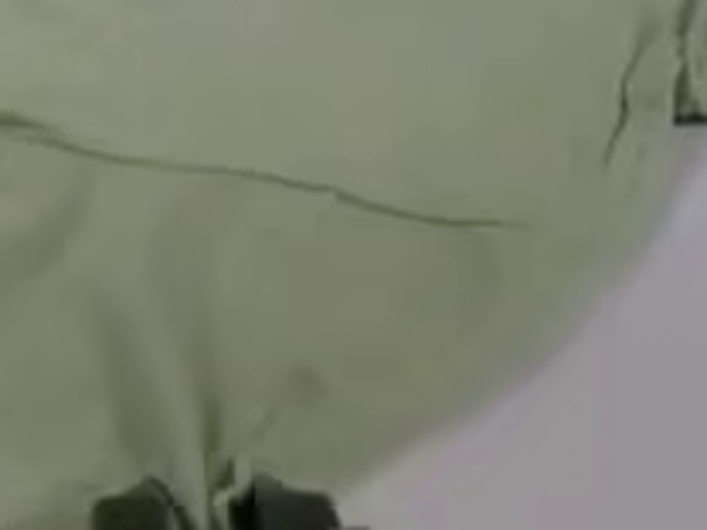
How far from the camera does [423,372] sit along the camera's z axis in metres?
0.273

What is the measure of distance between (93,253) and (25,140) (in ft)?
0.212

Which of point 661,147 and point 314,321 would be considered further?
point 661,147

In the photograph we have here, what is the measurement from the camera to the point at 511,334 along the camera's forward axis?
28.7cm

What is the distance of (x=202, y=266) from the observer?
0.290 meters

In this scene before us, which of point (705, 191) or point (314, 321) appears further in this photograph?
point (705, 191)

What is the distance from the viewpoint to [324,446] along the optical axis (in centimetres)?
25.0

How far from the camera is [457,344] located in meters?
0.282

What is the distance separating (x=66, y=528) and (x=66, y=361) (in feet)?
0.151

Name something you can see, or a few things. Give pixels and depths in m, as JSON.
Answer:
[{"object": "shirt", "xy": [107, 11], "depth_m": 0.433}]

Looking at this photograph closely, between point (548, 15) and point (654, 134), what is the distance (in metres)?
0.084

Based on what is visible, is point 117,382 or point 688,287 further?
point 688,287

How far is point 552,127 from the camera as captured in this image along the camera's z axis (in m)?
0.370

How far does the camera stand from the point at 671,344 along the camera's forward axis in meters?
0.292

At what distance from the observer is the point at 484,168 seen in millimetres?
347

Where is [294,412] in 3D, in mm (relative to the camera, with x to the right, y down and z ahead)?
(-14, 33, 255)

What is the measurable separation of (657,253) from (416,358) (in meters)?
0.086

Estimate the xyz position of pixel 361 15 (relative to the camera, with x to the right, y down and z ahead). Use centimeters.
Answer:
(0.2, -9.5, 43.3)
